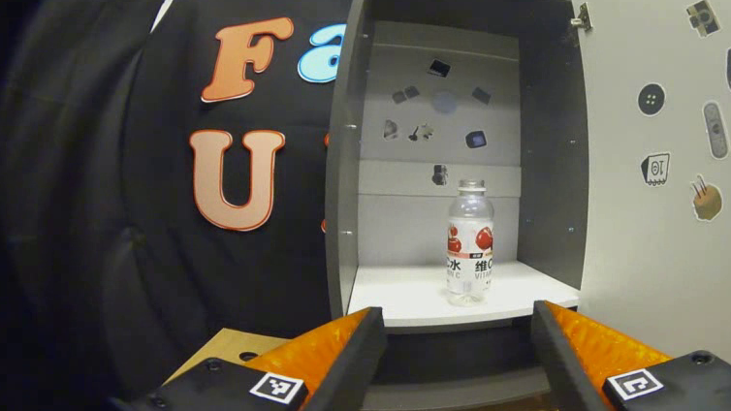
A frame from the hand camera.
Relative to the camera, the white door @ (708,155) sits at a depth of 14.3 centimeters.
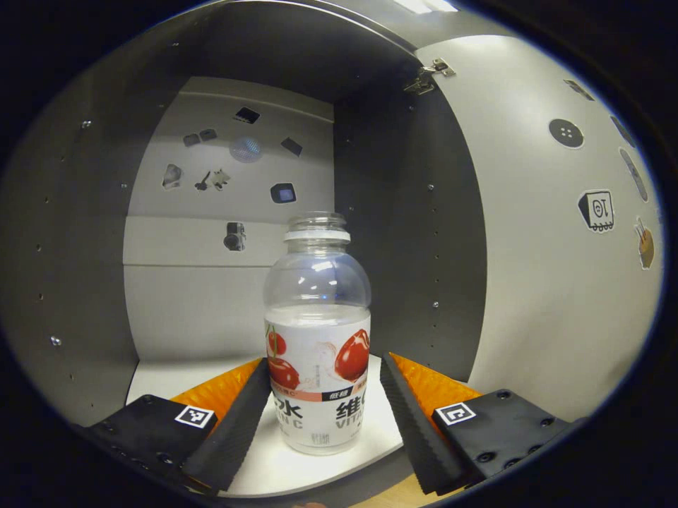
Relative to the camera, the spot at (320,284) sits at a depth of 11.5 centimeters.
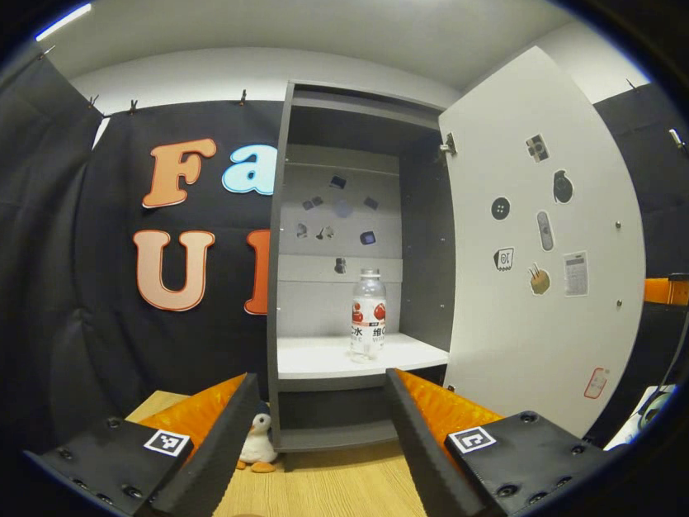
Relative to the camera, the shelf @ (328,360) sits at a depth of 45.9 centimeters.
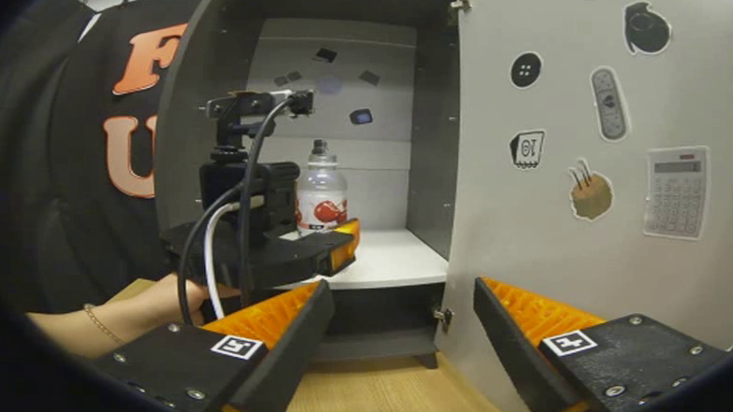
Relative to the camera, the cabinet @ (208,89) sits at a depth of 37.7 centimeters.
